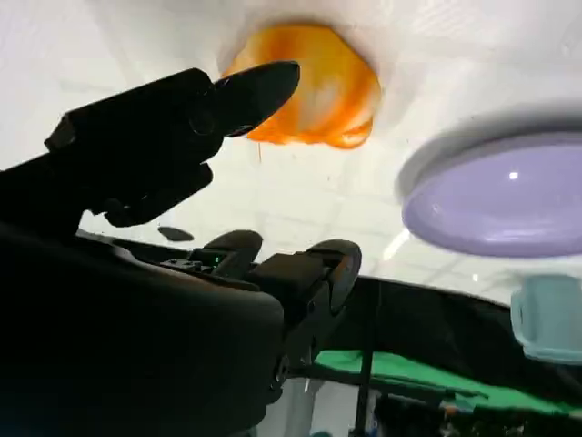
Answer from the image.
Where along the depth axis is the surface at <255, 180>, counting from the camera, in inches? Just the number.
14.5

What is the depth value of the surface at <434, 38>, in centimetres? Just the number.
19.2

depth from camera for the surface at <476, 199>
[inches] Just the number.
13.0

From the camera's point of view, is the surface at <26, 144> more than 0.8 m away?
no

